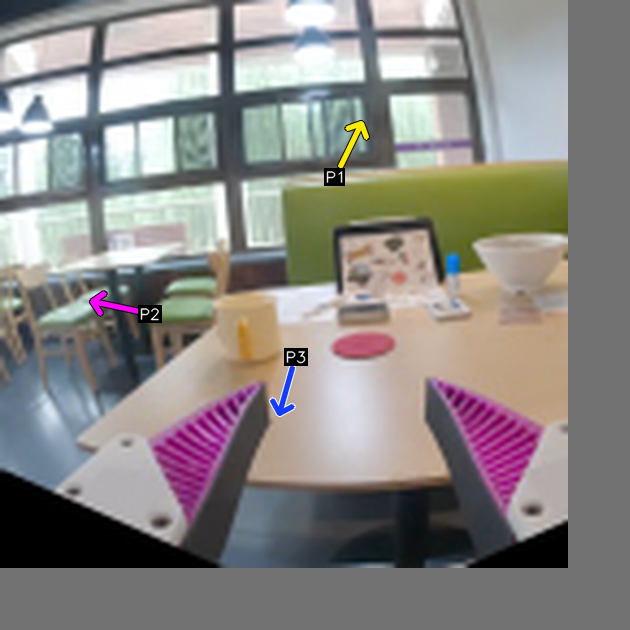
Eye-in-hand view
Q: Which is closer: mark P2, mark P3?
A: mark P3
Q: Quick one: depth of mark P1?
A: 308 centimetres
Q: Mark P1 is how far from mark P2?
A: 265 centimetres
